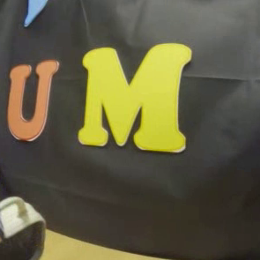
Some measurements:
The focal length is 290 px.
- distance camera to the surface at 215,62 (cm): 72
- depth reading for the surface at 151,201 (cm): 79
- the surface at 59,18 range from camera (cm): 91
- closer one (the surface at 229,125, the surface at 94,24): surface at 229,125
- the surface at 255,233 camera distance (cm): 70
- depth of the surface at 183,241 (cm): 78
